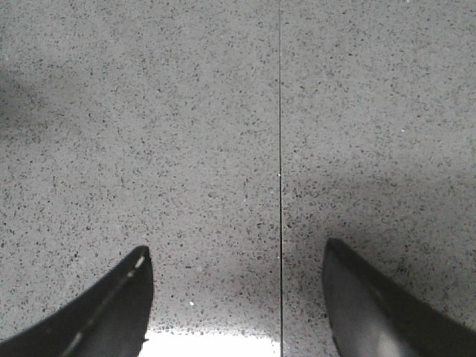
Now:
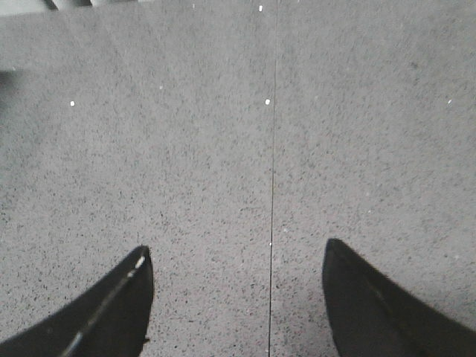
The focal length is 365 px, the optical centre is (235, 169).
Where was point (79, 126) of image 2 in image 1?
[29, 28]
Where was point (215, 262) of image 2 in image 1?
[212, 199]
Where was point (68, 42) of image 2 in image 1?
out of view
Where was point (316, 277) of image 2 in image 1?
[335, 214]
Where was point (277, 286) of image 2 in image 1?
[288, 226]
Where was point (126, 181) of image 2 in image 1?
[95, 100]
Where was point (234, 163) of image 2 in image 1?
[230, 73]
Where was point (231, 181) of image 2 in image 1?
[227, 98]
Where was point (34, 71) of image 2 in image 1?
out of view
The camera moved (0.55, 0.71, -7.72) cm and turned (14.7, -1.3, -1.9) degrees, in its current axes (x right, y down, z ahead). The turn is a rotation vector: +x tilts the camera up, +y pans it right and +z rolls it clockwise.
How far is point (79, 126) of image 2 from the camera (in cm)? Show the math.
Same point in image 1: (29, 28)
Lens distortion: small
With the camera's turn undone = (29, 28) rotated by (-14.7, 1.3, 1.9) degrees = (55, 123)
Parallax in x = 55 - 79 = -24 px
Pixels from centre = 55 - 235 = -180 px
Depth = (focal length × move right - pixels from centre × move ahead) / parallax = (365 × 0.55 - (-180) × (-7.72)) / (-24) = (200.75 - 1389.6) / (-24) = -1188.85 / (-24) = 49.5 cm
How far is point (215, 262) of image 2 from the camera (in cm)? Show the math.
Same point in image 1: (212, 199)
Lens distortion: small
With the camera's turn undone = (212, 199) rotated by (-14.7, 1.3, 1.9) degrees = (217, 297)
Parallax in y = 297 - 262 = 35 px
Pixels from centre = 297 - 169 = 128 px
Depth = (focal length × move down - pixels from centre × move ahead) / parallax = (365 × 0.71 - 128 × (-7.72)) / 35 = (259.15 - (-988.16)) / 35 = 1247.31 / 35 = 35.6 cm
